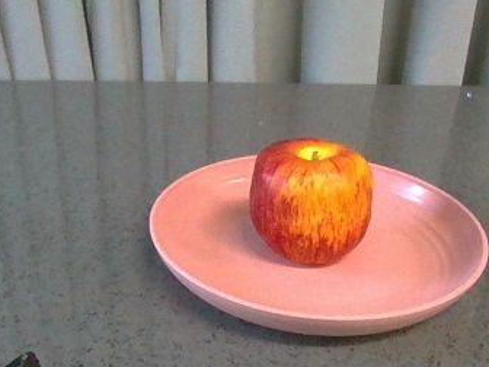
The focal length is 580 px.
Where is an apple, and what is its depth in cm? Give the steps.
Location: (310, 201)
Endpoints: (303, 264), (317, 139)
Span in pixels = sqrt((317 - 303)**2 + (264 - 139)**2) = 126 px
True span ~ 7.3 cm
Distance from the camera = focal length * true span / span in pixels = 580 * 7.3 / 126 = 33.6 cm
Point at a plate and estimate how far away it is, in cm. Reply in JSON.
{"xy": [422, 267], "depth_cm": 33.8}
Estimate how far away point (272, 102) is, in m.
0.64
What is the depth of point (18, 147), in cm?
51.9
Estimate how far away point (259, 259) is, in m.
0.35
